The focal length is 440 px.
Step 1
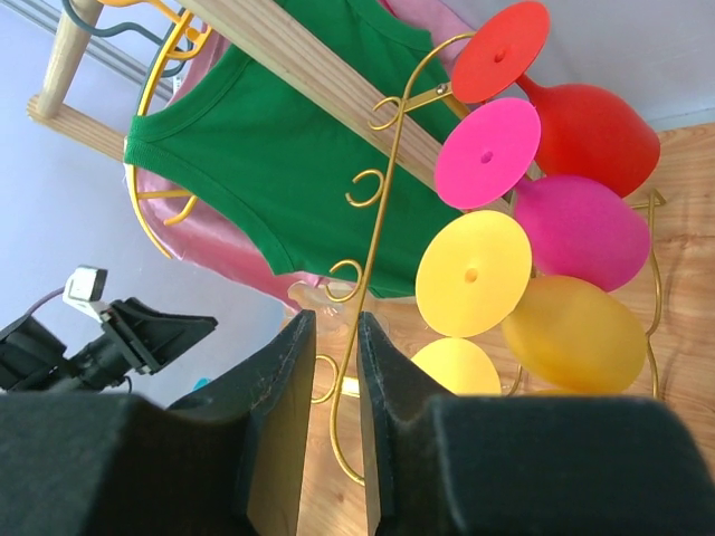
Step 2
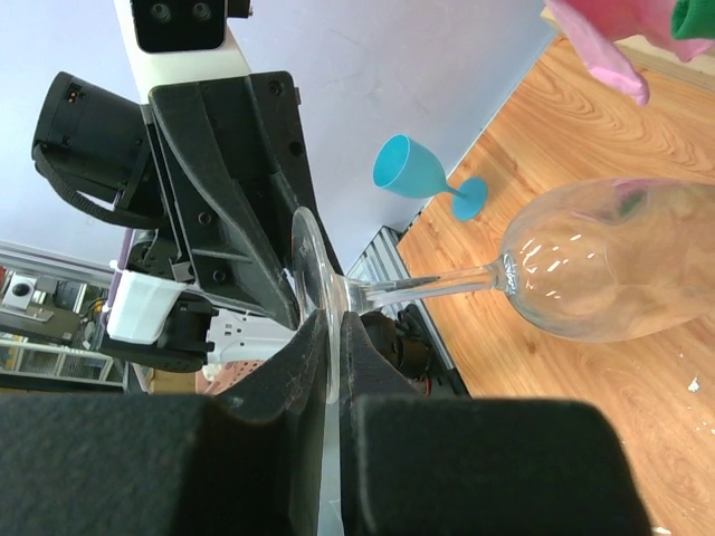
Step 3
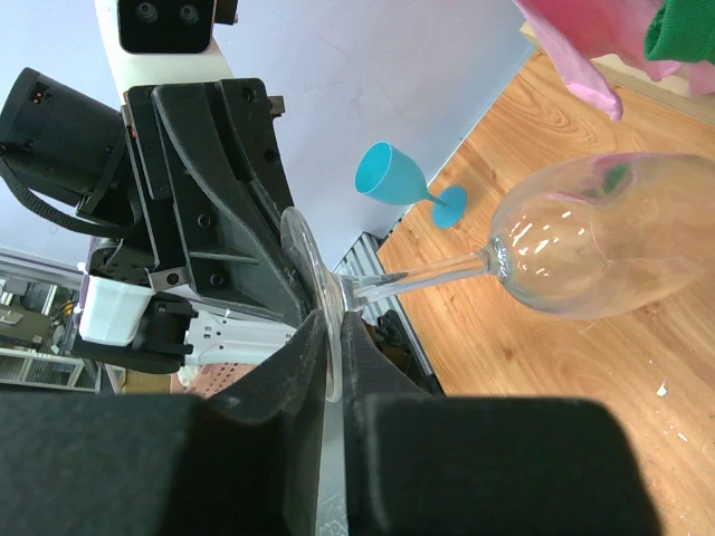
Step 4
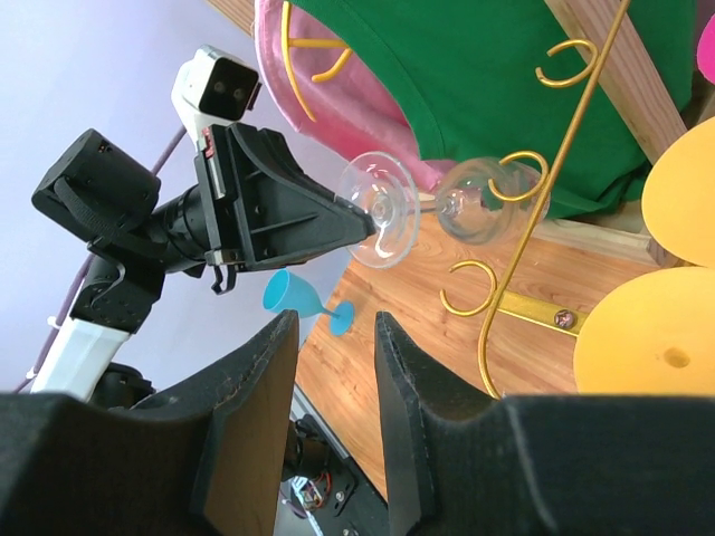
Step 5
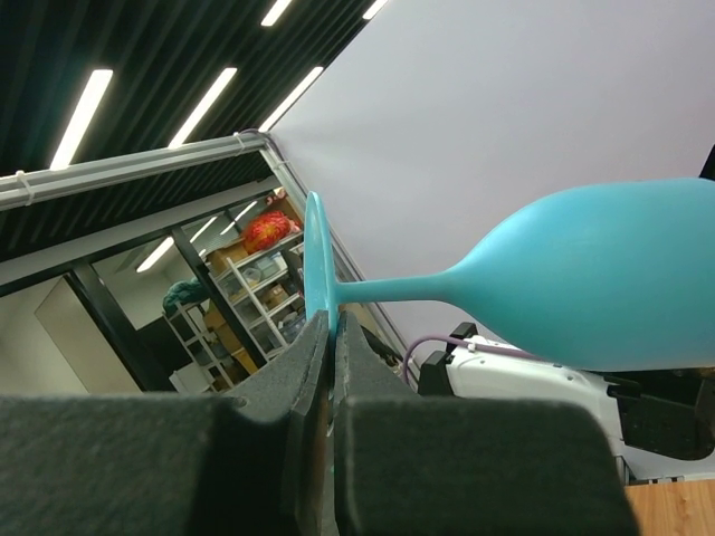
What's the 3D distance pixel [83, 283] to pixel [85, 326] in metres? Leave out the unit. 0.430
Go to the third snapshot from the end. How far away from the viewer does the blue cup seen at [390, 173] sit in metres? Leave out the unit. 0.610
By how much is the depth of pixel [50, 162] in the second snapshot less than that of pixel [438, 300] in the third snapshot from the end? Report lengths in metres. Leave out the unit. 0.435
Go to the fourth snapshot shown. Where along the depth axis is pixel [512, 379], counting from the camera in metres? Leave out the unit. 0.571
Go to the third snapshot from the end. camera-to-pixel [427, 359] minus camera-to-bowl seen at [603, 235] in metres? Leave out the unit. 0.515
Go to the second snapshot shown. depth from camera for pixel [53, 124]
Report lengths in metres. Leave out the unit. 0.244
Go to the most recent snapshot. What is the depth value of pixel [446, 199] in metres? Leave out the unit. 0.807
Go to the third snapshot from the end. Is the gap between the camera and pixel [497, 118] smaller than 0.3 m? No.
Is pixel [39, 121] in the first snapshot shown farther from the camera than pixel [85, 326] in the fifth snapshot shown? No.
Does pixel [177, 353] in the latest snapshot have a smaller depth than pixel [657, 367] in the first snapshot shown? No.
